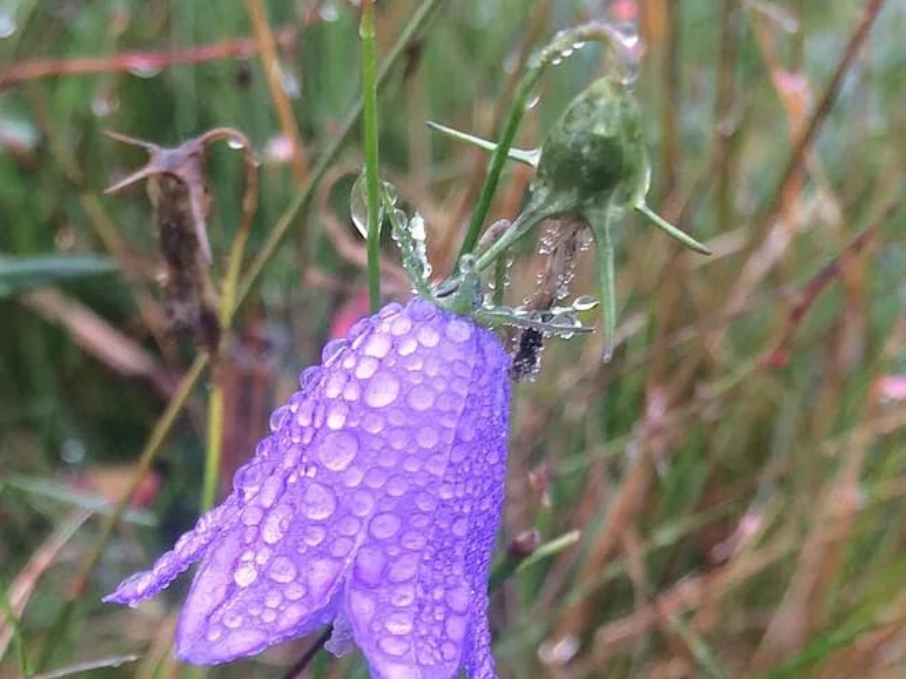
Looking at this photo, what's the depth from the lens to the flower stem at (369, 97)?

10.5 cm

